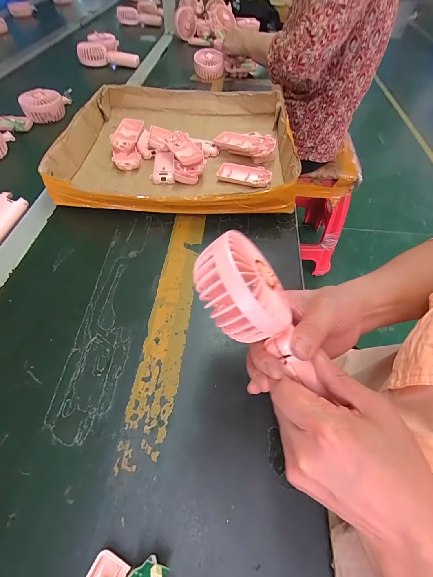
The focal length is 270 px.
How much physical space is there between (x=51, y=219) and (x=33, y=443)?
0.319 metres

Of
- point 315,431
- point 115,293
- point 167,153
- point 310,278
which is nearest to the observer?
point 315,431

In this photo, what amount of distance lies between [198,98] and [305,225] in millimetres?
988

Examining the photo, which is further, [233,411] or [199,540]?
[233,411]

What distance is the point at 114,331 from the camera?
1.077 feet

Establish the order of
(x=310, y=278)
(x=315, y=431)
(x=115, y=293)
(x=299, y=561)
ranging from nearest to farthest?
(x=315, y=431), (x=299, y=561), (x=115, y=293), (x=310, y=278)

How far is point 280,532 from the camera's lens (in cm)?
22.7

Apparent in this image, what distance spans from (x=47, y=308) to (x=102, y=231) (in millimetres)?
143

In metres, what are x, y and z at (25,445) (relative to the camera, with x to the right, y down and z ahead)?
(-0.180, 0.148, 0.257)

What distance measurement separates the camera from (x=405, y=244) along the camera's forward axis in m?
1.359

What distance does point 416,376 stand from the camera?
218 mm

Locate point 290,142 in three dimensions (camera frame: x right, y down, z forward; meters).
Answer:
(0.130, -0.258, 0.483)

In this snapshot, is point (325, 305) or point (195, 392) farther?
point (195, 392)

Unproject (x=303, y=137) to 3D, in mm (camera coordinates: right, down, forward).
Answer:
(250, -433, 785)

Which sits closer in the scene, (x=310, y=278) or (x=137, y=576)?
(x=137, y=576)

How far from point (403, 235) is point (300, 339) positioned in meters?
1.503

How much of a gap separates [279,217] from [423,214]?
4.976 feet

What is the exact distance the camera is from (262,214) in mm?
438

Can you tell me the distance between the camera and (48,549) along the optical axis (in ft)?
0.707

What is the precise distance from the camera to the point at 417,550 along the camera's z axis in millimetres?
156

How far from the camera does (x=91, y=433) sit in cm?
26.5

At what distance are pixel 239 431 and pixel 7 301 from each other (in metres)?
0.321

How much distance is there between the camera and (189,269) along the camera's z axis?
38.6 cm
